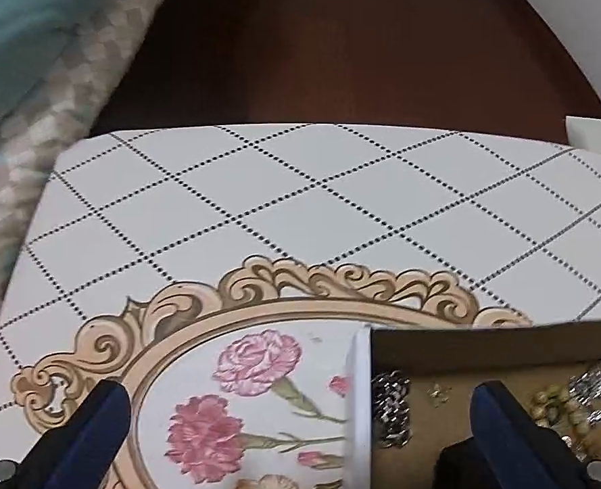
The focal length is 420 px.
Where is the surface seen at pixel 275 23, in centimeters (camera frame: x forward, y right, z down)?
(119.0, -7.8, -70.6)

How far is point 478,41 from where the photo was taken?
1.162m

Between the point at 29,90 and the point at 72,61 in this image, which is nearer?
the point at 29,90

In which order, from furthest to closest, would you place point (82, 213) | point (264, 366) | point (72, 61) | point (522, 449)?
point (72, 61)
point (82, 213)
point (264, 366)
point (522, 449)

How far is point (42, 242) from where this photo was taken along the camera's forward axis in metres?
0.268

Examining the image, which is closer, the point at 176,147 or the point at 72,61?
the point at 176,147

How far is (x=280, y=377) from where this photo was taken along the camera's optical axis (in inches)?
8.71

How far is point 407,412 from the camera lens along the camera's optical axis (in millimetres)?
206

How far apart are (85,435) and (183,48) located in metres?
1.267

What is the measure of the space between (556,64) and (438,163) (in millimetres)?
1230

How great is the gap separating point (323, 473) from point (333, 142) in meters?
0.228

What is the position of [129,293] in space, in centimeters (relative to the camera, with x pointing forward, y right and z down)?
(24.7, -10.9, 3.1)

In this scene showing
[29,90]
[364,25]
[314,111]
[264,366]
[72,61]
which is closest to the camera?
[264,366]

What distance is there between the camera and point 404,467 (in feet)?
0.630

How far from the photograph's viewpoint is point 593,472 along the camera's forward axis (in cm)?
6.0

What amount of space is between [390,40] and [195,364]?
47.04 inches

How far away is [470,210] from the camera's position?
276 millimetres

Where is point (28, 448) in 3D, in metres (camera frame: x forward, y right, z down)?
(0.193, -0.168, 0.124)

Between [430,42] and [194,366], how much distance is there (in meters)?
1.241

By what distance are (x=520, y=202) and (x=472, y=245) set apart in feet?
0.203

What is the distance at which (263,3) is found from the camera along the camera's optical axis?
126.8cm

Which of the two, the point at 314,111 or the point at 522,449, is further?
the point at 314,111

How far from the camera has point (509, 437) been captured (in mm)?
82
